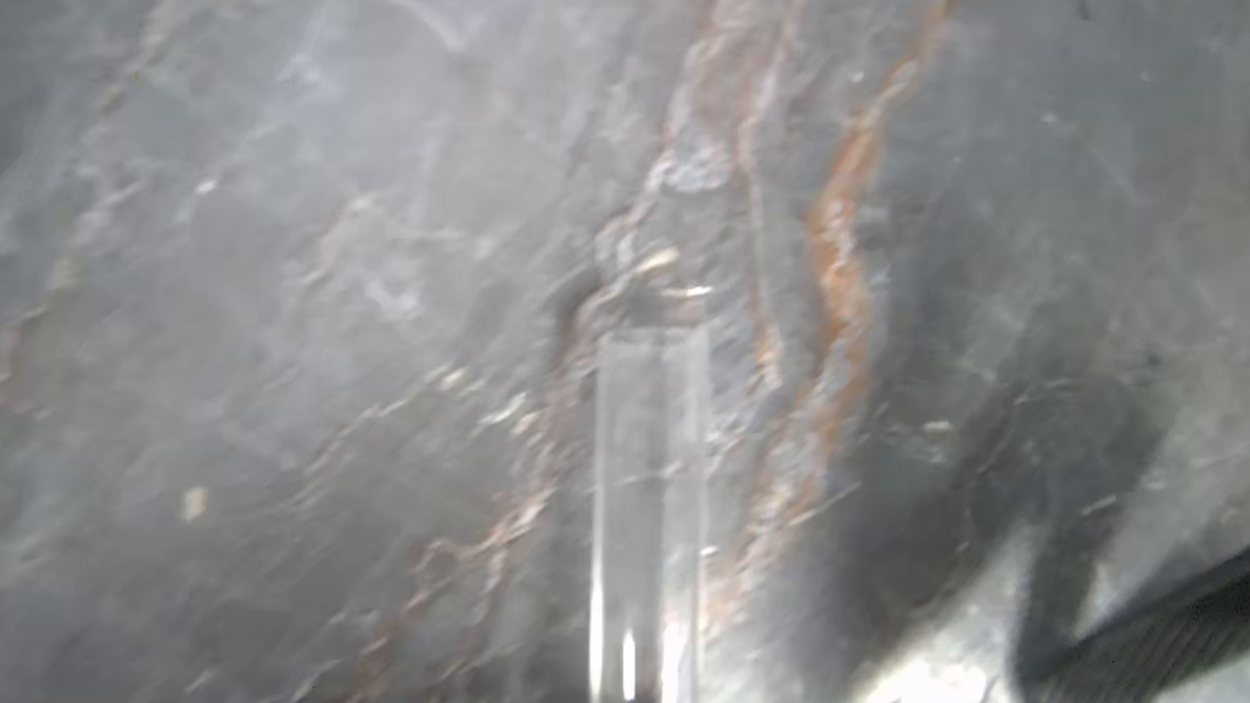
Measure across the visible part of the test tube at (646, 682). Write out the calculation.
Physical span ≈ 1.6 cm
Endpoints: (589, 681), (693, 684)
Span in pixels = √((693 - 589)² + (684 - 681)²) = 104 px
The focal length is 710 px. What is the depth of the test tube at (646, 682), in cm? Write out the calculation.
Depth = focal length × physical span / span in pixels = 710 × 1.6 / 104 = 10.9 cm
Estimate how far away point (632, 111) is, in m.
0.106
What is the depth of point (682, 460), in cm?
10.5
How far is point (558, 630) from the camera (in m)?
0.102
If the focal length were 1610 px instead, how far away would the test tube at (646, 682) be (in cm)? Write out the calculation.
Depth = focal length × physical span / span in pixels = 1610 × 1.6 / 104 = 24.8 cm
